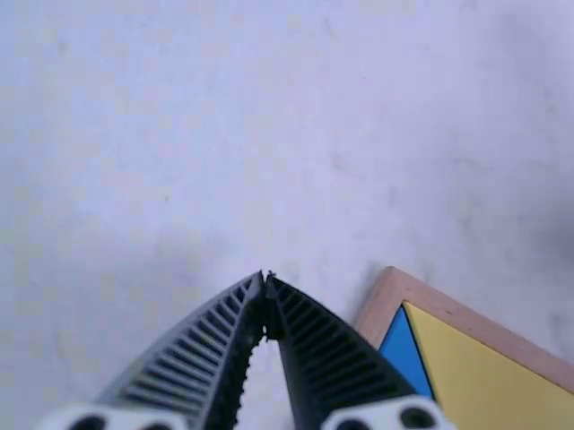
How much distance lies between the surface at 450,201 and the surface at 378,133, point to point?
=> around 4.3 cm
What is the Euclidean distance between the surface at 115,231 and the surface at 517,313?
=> around 17.0 cm
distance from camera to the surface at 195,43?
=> around 18.0 cm
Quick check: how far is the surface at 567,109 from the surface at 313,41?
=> around 12.0 cm
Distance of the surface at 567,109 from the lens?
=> around 18.6 cm
